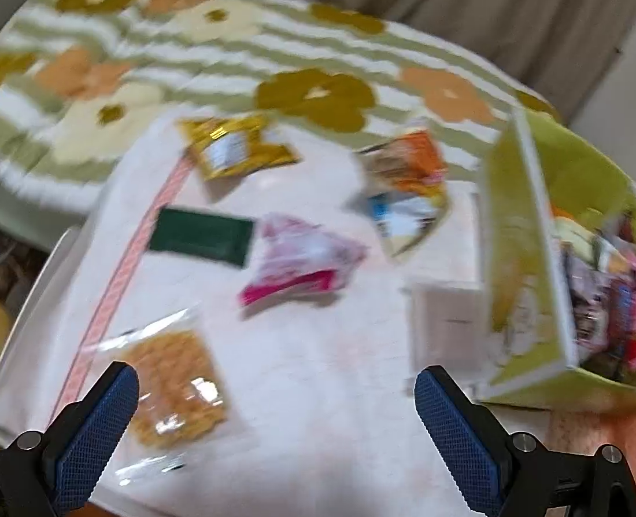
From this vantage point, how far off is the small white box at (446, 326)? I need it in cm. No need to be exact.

Measured from the camera, the small white box at (446, 326) is 30 cm away.

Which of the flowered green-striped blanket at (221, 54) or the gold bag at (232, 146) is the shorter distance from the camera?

Of the flowered green-striped blanket at (221, 54) and the gold bag at (232, 146), the camera is closer to the gold bag.

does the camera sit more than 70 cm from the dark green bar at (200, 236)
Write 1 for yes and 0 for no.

0

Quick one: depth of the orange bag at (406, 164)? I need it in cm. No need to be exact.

The distance from the camera to the orange bag at (406, 164) is 32 cm.

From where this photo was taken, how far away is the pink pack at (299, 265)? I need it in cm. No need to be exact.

The z-distance from the camera to the pink pack at (299, 265) is 27 cm.

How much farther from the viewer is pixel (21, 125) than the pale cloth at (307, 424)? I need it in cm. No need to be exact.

The depth of pixel (21, 125) exceeds that of the pale cloth at (307, 424) by 24 cm.

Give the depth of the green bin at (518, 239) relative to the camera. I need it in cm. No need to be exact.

From where the picture was taken, the green bin at (518, 239) is about 29 cm away.

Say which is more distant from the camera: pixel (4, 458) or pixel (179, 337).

Comparing pixel (4, 458) with pixel (179, 337), the object at greater depth is pixel (179, 337).

